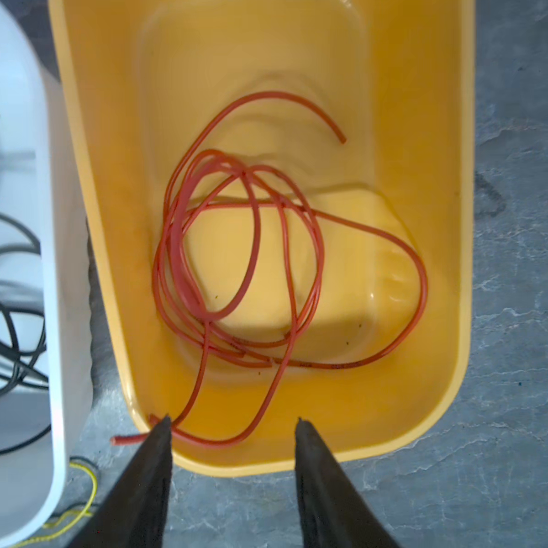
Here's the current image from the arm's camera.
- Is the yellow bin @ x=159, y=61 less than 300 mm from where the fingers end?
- Yes.
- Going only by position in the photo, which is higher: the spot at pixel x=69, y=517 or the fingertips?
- The fingertips.
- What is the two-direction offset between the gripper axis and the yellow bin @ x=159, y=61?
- Left 39 mm; up 105 mm.
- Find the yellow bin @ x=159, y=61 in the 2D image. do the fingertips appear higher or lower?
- Lower.
